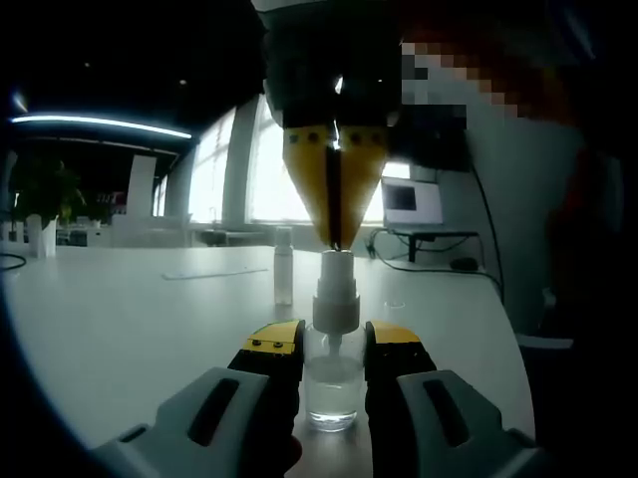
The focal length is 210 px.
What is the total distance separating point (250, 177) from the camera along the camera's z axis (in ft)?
7.50

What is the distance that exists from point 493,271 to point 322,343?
1.13 metres

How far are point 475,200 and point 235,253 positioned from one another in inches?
47.51

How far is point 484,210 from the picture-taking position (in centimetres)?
86.6

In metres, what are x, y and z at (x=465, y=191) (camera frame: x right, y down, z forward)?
(0.741, -0.203, 0.938)

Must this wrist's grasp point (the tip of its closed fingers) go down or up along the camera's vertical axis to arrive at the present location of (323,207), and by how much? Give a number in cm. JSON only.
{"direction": "up", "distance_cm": 6.0}

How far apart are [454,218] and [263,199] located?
5.814 ft

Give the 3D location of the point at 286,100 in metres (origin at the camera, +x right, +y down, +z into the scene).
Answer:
(-0.019, -0.063, 0.088)

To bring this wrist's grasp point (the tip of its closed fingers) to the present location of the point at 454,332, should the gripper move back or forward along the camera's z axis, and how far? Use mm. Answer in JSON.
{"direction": "forward", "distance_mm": 69}

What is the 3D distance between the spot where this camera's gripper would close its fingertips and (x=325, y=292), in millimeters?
42

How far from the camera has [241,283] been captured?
41.6 centimetres

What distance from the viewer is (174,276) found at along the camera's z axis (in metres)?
0.39

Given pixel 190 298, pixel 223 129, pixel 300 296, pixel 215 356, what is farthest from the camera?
pixel 223 129

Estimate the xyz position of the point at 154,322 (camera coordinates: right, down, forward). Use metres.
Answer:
(-0.208, 0.112, 0.175)

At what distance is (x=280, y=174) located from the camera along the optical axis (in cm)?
197.9

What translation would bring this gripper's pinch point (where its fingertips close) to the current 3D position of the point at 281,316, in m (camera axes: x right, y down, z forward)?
(-0.057, 0.066, 0.140)

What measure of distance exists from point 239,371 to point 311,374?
0.04 m

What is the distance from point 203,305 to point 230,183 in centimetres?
262.4

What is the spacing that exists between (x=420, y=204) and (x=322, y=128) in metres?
0.99

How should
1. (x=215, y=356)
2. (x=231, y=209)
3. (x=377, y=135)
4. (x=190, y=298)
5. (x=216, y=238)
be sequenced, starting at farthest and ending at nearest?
(x=231, y=209) → (x=216, y=238) → (x=190, y=298) → (x=215, y=356) → (x=377, y=135)

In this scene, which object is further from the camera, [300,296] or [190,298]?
[300,296]

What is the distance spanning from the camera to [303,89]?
3.30 inches

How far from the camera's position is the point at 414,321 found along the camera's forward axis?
24.4cm

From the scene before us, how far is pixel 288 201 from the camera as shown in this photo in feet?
6.22

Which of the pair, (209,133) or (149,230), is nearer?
(149,230)

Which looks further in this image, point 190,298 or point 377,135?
point 190,298

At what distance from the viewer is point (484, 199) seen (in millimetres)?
856
